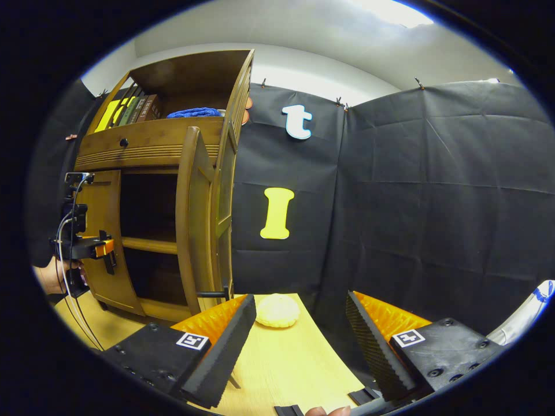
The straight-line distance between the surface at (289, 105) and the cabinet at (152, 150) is 38.8 in.
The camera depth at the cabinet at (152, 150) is 14.8 in.
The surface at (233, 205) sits 40.1 in from the camera.
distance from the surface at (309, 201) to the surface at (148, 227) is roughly 35.6 in
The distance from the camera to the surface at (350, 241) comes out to 39.7 in.
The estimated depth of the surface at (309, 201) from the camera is 44.7 in.
